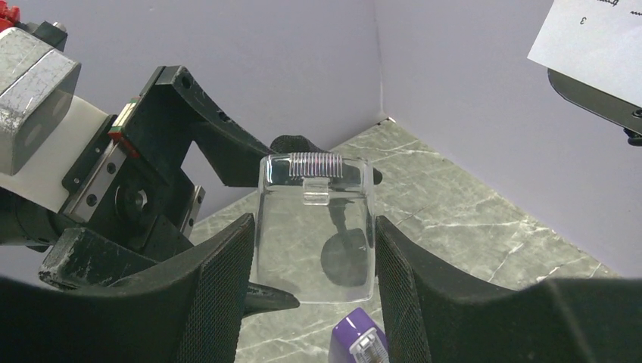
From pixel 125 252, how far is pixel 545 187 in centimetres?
60.4

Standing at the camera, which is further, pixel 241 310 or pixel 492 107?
pixel 492 107

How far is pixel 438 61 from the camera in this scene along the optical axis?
2.074 feet

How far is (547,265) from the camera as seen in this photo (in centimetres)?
52.1

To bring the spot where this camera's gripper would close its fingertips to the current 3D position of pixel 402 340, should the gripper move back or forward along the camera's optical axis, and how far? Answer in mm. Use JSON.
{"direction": "back", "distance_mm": 57}

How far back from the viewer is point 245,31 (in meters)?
0.619

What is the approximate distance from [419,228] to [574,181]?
0.253 metres

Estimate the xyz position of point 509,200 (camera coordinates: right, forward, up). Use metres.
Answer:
(0.347, 0.622, -0.040)

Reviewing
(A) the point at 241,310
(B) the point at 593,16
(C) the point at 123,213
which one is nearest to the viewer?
(A) the point at 241,310

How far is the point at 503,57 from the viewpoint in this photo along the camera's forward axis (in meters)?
0.506

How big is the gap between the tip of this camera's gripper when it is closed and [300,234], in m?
0.009

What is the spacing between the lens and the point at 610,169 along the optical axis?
439mm

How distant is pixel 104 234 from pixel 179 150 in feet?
0.224

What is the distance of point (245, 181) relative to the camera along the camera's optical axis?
0.842 ft

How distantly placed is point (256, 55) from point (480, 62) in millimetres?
415

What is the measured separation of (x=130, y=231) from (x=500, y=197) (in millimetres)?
633

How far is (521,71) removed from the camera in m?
0.489

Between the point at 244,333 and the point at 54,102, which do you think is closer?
the point at 54,102

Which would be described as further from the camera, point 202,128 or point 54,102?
point 202,128

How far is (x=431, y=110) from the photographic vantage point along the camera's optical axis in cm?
71.8

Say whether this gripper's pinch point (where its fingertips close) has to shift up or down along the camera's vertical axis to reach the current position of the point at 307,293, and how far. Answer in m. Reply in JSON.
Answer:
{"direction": "down", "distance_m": 0.037}

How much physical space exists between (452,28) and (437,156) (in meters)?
0.276

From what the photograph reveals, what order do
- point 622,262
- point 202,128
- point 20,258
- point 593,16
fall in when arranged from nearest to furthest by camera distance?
point 593,16
point 202,128
point 622,262
point 20,258

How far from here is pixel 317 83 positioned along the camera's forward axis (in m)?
0.759

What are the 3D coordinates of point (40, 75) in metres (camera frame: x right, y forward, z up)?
(-0.107, 0.121, 0.039)

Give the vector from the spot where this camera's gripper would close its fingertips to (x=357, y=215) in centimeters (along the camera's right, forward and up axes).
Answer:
(1.9, -0.3, 0.3)

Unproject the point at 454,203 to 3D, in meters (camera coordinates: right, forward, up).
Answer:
(0.250, 0.642, -0.047)
